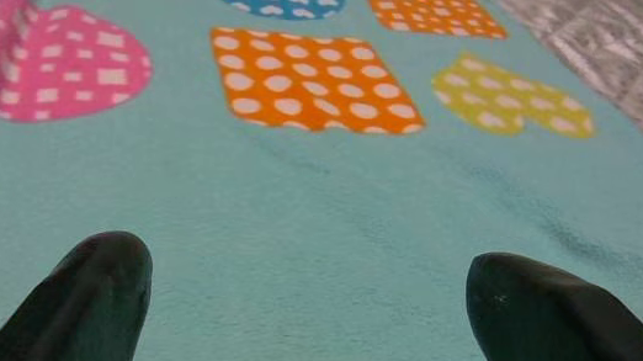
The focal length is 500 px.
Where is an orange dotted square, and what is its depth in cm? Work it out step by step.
Position in the image: (282, 79)
Edge pixels: (221, 75), (403, 89)
Span in pixels = √((403 − 221)² + (89 − 75)²) = 183 px
Actual span ≈ 13.7 cm
Distance from the camera = focal length × actual span / span in pixels = 500 × 13.7 / 183 = 37.4 cm
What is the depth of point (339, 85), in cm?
36.9
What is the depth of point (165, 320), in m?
0.205
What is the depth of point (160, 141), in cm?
28.5
